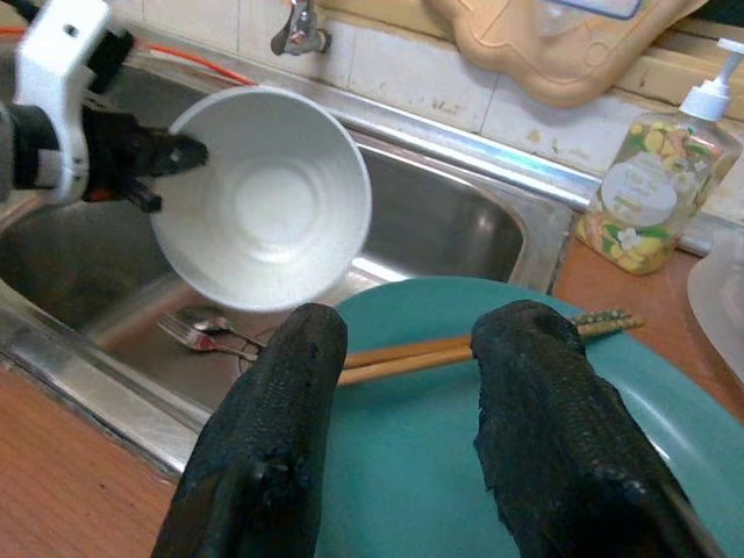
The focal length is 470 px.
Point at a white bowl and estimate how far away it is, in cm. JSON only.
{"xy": [262, 227], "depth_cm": 41.5}
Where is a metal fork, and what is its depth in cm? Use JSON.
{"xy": [200, 342], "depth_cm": 47.6}
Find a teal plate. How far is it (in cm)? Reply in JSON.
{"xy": [403, 493], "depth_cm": 18.6}
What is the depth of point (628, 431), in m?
0.062
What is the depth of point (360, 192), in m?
0.380
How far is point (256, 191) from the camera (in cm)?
41.1
